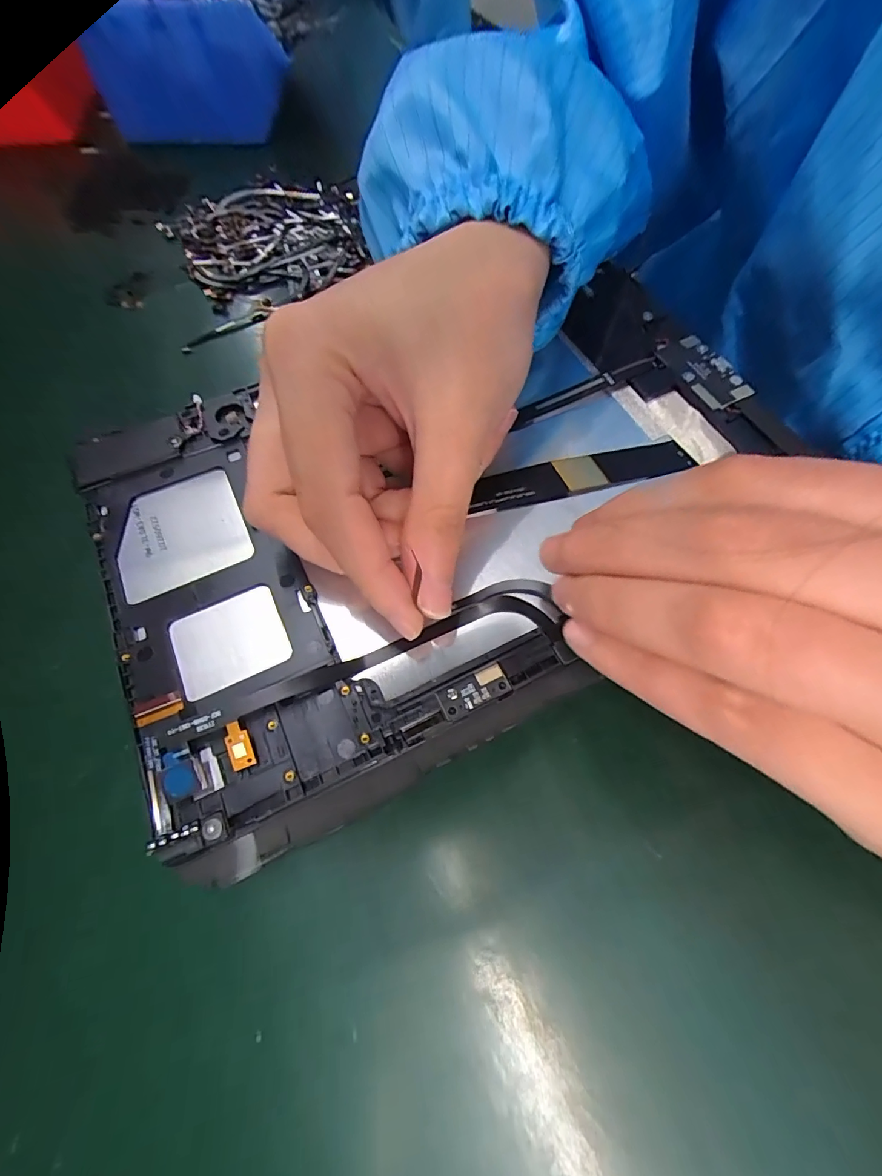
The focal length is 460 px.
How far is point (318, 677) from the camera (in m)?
0.15
